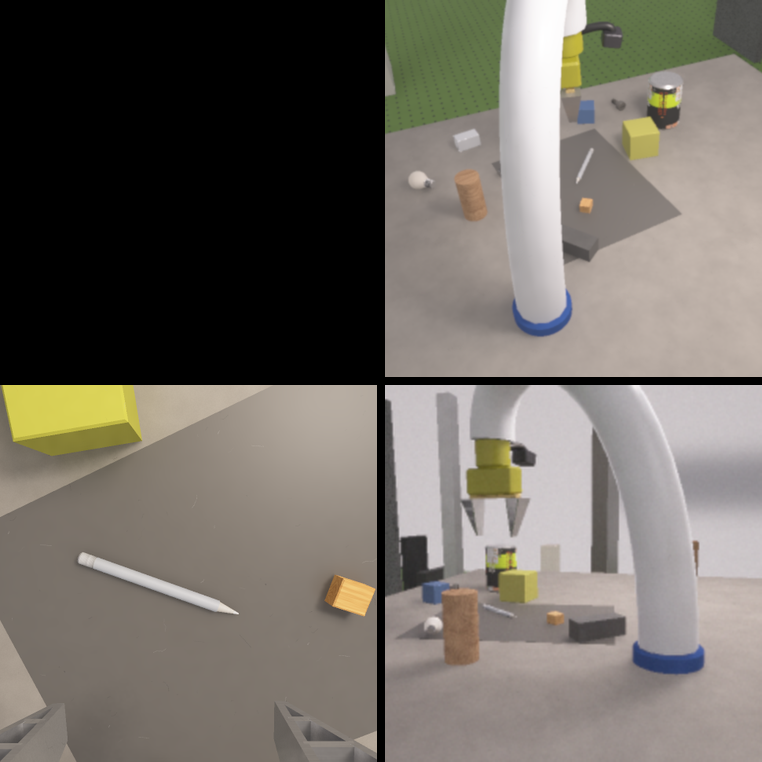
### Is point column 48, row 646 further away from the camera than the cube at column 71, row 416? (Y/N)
Y

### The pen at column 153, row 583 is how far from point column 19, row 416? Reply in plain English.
The pen at column 153, row 583 lies at a distance from point column 19, row 416 of about 0.13 m.

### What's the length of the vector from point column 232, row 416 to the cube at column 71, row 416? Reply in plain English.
The vector from point column 232, row 416 to the cube at column 71, row 416 has a length of 0.11 m.

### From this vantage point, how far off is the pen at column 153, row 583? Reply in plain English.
The pen at column 153, row 583 is at a depth of 0.27 m.

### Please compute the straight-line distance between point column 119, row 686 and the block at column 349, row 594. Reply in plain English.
The actual distance between point column 119, row 686 and the block at column 349, row 594 is close to 0.17 m.

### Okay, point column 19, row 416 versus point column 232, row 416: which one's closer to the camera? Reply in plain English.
Between point column 19, row 416 and point column 232, row 416, the one that comes first in depth is point column 19, row 416.

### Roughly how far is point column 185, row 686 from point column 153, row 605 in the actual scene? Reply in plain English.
The real-world distance between point column 185, row 686 and point column 153, row 605 is approximately 0.06 m.

